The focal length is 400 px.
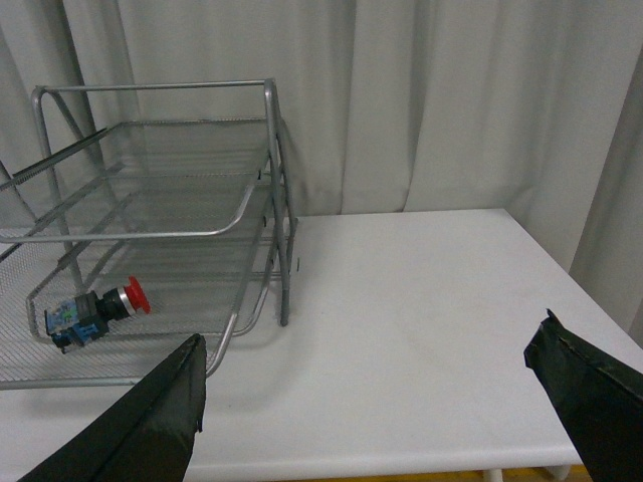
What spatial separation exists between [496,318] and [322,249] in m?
0.281

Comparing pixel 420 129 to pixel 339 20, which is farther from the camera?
pixel 420 129

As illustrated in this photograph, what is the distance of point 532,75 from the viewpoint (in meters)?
0.626

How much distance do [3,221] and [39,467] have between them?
47.2 cm

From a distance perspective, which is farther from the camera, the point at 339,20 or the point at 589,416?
the point at 339,20

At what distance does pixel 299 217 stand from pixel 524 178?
41.9 centimetres

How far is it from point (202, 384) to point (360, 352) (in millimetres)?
379

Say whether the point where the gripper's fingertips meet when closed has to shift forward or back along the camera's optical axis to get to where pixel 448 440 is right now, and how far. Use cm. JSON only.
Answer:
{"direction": "forward", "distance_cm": 26.0}

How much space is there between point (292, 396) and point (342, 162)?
418 millimetres

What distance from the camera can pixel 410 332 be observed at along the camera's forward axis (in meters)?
0.484

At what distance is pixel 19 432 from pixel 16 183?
25.2cm

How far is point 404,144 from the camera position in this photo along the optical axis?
2.230 feet

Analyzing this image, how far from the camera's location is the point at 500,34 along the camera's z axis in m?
0.587

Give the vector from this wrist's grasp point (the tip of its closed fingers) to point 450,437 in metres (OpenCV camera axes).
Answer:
(0.110, 0.153, 0.263)

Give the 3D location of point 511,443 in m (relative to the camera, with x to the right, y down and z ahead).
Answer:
(0.170, 0.177, 0.356)

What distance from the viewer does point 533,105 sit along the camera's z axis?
2.142ft

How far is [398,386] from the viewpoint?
0.415 metres

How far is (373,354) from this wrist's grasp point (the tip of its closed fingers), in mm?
371

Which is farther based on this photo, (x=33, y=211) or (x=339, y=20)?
(x=339, y=20)

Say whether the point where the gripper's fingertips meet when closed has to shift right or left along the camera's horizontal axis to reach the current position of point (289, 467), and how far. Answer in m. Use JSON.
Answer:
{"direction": "left", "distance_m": 0.036}

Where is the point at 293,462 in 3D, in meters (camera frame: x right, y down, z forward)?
(-0.024, 0.189, 0.347)

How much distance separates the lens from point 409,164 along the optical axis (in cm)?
70.2

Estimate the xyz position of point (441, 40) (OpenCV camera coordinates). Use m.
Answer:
(0.175, -0.301, 0.582)

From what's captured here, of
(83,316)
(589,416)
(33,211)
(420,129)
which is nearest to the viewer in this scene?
(589,416)

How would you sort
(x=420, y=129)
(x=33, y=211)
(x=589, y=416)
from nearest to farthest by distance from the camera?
(x=589, y=416) → (x=33, y=211) → (x=420, y=129)

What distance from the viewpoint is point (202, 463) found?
348 mm

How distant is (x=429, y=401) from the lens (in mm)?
398
